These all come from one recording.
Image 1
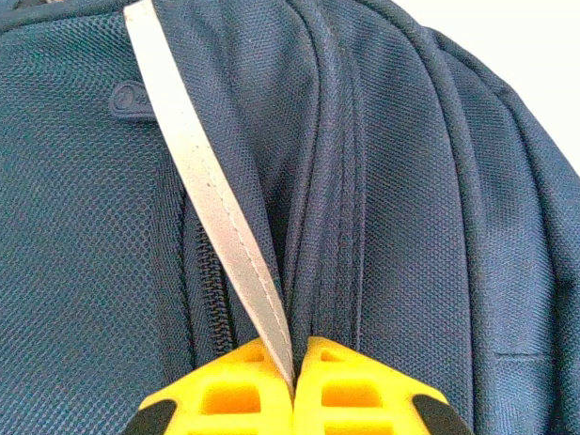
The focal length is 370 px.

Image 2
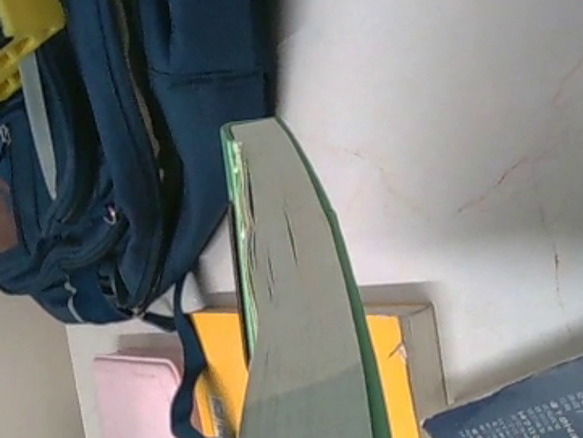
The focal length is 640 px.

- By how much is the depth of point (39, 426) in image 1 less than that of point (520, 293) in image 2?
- 11.9 cm
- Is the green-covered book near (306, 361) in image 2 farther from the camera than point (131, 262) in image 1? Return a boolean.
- false
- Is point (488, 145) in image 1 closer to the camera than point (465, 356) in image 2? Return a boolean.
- true
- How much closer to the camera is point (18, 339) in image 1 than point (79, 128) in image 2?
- 24.9 cm
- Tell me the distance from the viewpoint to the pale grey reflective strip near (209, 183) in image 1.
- approximately 7.9 cm
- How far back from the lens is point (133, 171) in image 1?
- approximately 10.8 cm
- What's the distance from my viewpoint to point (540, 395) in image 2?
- approximately 19.8 cm
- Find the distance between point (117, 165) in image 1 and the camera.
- approximately 10.8 cm
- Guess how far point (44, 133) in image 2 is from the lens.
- approximately 36.3 cm
